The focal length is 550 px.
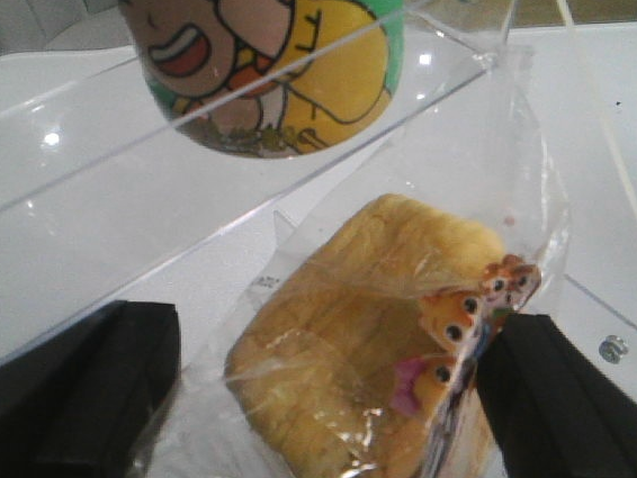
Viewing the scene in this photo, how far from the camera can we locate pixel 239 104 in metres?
0.128

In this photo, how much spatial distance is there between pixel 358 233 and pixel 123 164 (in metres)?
0.326

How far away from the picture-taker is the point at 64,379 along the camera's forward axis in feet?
0.270

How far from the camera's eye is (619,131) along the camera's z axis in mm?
413

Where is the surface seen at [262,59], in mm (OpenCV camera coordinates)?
(-12, -39, 119)

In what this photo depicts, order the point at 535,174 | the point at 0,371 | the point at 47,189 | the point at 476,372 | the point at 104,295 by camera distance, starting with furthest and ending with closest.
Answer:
1. the point at 47,189
2. the point at 535,174
3. the point at 104,295
4. the point at 476,372
5. the point at 0,371

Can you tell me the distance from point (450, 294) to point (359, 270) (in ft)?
0.089

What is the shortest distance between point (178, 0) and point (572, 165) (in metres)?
0.352

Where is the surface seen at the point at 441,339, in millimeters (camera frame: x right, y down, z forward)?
(23, 18, 102)

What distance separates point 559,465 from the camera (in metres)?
0.072

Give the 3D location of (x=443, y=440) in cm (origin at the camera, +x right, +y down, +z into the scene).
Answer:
(2.2, 3.5, 9.8)

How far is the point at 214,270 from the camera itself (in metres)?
0.356

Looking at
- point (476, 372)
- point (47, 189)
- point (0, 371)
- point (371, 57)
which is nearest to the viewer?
point (0, 371)

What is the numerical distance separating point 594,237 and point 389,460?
0.309 m

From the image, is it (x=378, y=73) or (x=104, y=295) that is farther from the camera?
(x=104, y=295)

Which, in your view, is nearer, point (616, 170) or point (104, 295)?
point (104, 295)

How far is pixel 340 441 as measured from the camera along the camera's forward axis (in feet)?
0.322

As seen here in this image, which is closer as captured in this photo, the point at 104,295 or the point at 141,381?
the point at 141,381

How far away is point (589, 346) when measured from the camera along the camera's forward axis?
0.307 m

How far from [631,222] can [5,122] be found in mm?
486

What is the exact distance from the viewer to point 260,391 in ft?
0.355

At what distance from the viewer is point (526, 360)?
0.091 m

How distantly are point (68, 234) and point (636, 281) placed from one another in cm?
36.7
